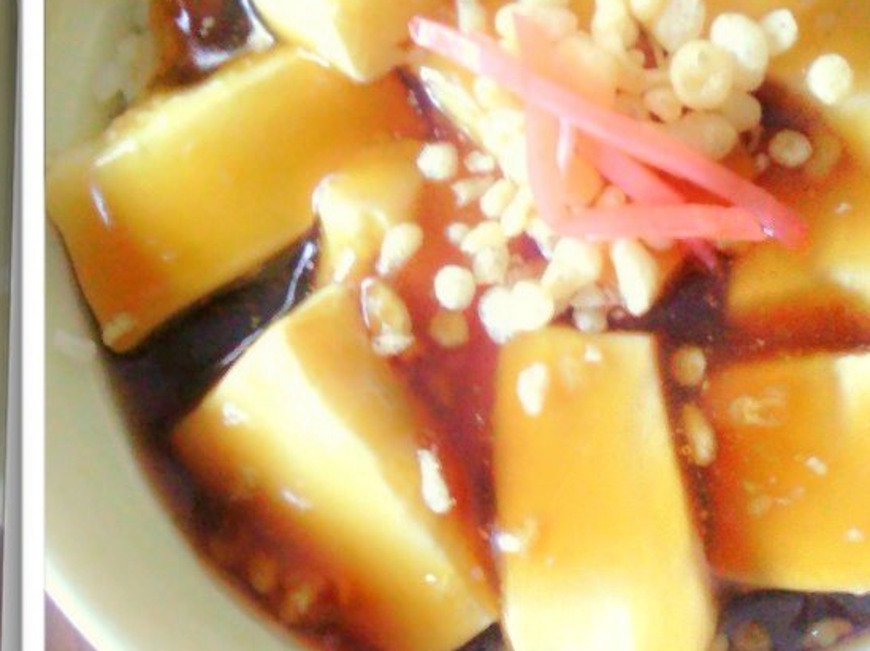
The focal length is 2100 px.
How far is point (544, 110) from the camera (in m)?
0.262
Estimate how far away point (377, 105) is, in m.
0.269
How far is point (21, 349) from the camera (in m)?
0.272
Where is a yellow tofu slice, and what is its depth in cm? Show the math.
Location: (347, 480)
Edge pixels: (255, 342), (458, 647)
Size in pixels = sqrt((458 - 255)^2 + (647 - 342)^2) = 366 px
Actual size ≈ 4.7 cm
Depth = focal length * actual size / size in pixels = 2100 * 4.7 / 366 = 27.0 cm
